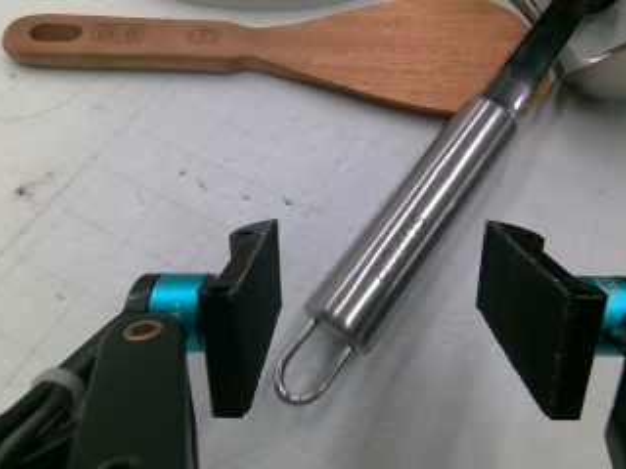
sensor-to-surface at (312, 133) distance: 7 inches
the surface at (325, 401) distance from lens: 5 inches
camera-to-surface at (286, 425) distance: 5 inches
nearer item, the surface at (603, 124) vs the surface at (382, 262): the surface at (382, 262)
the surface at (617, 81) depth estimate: 6 inches
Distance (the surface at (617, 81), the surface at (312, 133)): 5 inches
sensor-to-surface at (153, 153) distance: 6 inches
